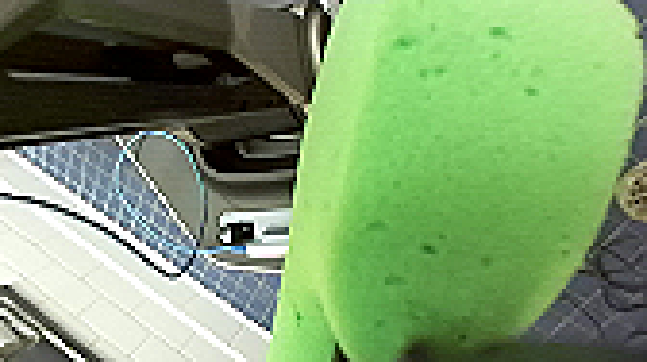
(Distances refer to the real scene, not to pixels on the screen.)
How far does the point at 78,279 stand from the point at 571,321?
114.4cm

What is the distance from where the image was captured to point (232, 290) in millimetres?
957

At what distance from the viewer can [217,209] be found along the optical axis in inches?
18.15

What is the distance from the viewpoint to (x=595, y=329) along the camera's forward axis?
25.67 inches

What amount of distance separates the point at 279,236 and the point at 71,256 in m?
0.80

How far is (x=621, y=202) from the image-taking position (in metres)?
0.57

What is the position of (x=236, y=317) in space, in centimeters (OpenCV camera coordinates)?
(-21.9, 37.9, 95.2)

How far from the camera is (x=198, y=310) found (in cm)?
92.9

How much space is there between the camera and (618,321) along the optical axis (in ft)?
2.08

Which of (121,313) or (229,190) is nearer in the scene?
(229,190)

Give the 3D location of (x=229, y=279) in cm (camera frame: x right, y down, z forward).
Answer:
(-24.0, 26.9, 94.8)

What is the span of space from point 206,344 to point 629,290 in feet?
3.07

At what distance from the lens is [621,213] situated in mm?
574

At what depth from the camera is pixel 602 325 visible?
2.114ft

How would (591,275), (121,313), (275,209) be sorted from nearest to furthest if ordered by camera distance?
1. (275,209)
2. (591,275)
3. (121,313)

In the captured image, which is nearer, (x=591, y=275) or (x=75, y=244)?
(x=591, y=275)

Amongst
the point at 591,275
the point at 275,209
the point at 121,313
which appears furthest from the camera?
the point at 121,313

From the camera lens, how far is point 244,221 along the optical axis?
1.464ft

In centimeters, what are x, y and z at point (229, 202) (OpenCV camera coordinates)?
(-11.4, 2.4, 45.2)

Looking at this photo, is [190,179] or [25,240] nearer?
[190,179]

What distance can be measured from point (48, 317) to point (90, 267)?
0.14m

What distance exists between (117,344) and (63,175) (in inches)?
22.37
